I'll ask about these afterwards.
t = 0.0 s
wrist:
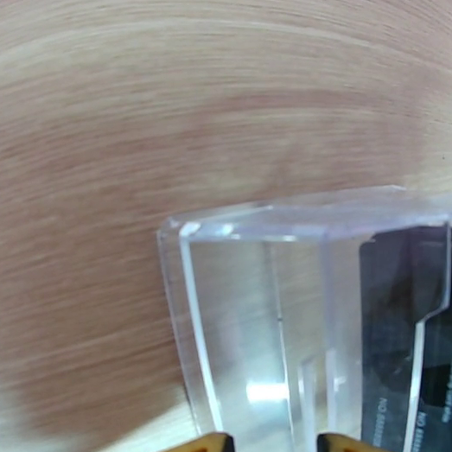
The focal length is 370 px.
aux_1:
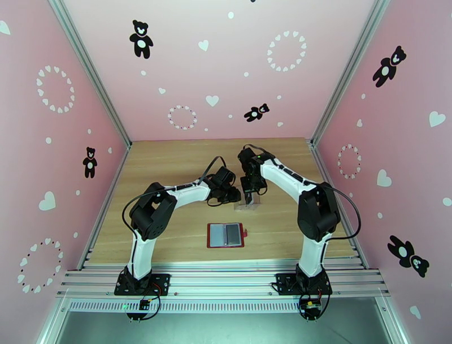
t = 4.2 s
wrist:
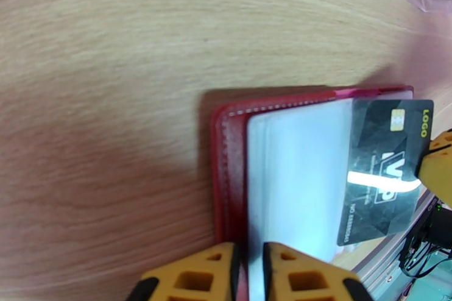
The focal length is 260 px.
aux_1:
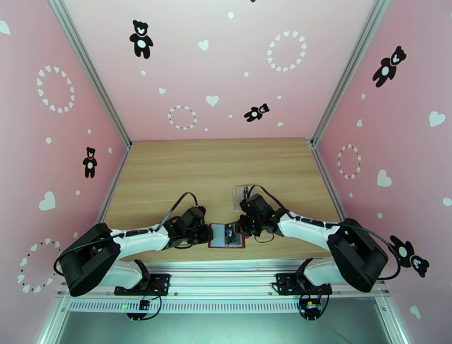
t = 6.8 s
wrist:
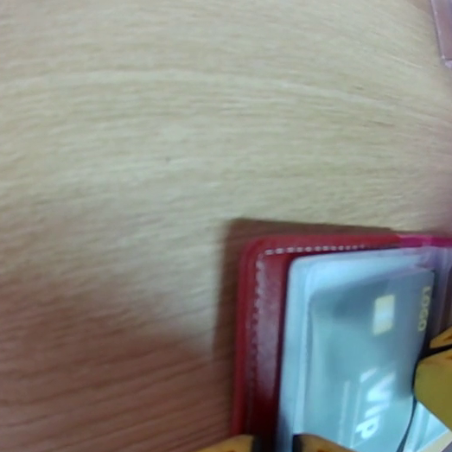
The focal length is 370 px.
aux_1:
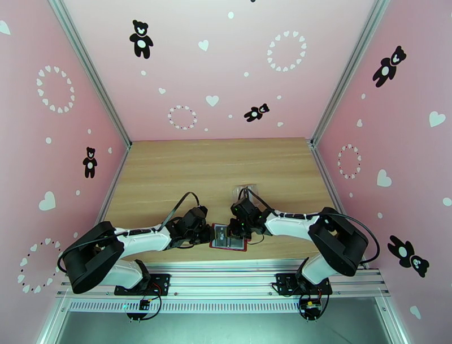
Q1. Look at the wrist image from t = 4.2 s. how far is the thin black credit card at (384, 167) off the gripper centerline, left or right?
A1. 2.8 in to the right

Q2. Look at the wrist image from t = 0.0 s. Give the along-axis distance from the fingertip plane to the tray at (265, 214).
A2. approximately 1.6 in

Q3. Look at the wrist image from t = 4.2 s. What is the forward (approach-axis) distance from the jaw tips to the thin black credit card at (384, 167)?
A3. approximately 1.4 in

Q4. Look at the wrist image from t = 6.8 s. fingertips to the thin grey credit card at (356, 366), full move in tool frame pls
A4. 0.9 in to the right, 0.5 in up and 0.8 in forward

